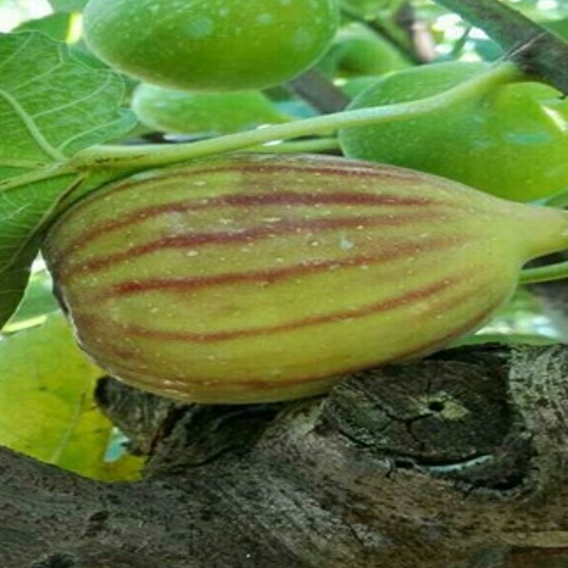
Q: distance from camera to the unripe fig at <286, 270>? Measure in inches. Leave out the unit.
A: 11.7
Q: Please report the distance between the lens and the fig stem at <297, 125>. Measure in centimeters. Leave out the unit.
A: 31.5
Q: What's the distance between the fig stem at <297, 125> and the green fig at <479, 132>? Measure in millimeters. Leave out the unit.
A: 31
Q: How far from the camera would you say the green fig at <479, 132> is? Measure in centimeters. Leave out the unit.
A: 33.0
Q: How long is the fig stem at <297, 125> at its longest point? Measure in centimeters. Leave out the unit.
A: 6.4
